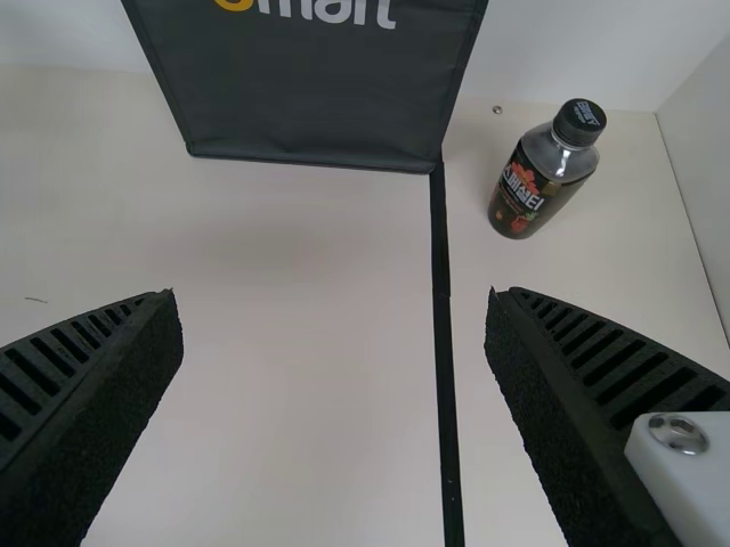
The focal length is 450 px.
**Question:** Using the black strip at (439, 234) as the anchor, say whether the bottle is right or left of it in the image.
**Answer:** right

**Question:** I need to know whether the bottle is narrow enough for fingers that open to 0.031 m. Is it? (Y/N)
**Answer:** N

